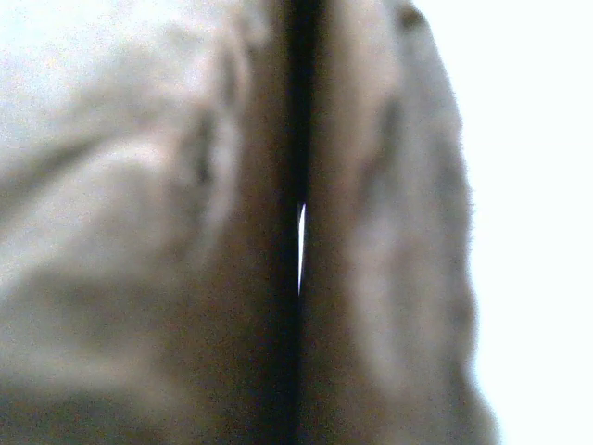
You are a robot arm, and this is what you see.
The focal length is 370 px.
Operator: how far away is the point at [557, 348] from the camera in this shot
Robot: roughly 16.2 centimetres
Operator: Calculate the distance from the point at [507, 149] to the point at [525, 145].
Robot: roughly 1.3 centimetres
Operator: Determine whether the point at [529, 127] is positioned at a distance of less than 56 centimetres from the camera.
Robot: yes
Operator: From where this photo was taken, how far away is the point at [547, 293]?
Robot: roughly 17.5 centimetres
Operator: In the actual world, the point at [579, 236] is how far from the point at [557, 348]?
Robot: roughly 6.6 centimetres
